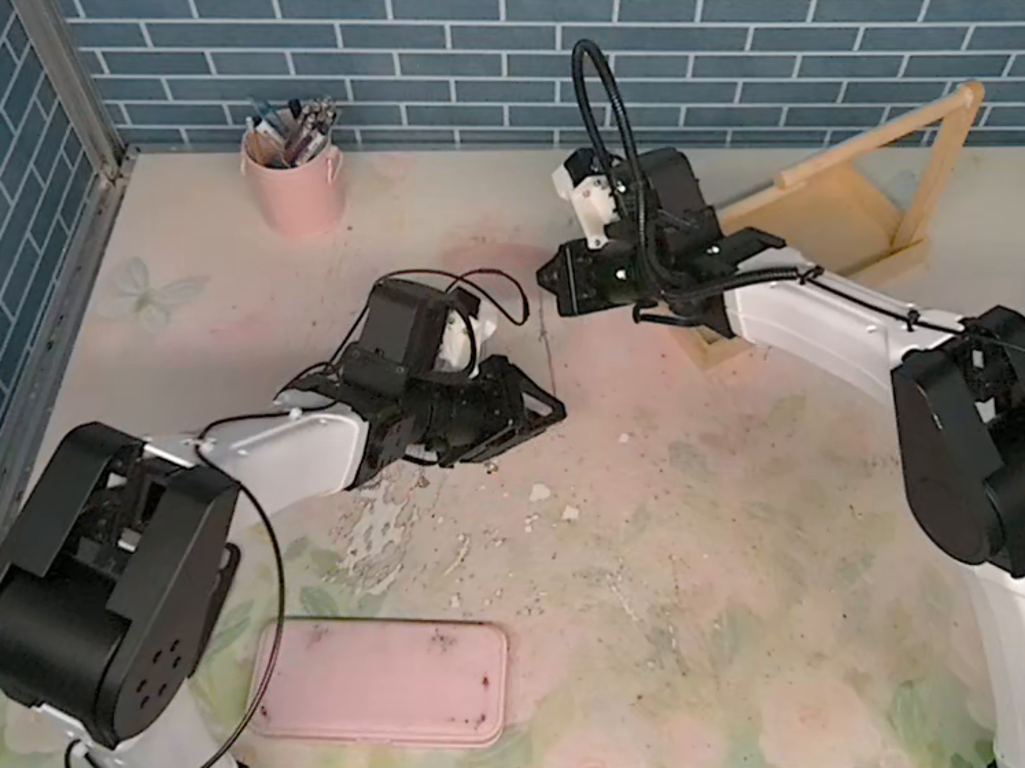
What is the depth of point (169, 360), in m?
1.085
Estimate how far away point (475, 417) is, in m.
0.821
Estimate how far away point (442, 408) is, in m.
0.801
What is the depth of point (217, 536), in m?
0.494
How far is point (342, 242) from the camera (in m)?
1.148
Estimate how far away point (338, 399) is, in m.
0.692
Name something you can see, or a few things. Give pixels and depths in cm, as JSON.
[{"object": "pink plastic tray", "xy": [319, 680], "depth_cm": 82.1}, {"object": "pens in cup", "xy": [299, 130], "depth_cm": 102.1}]
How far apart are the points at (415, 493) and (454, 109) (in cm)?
48.1
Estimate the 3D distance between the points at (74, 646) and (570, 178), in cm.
57.1
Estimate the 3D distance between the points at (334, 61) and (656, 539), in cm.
64.2
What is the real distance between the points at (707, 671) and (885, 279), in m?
0.467
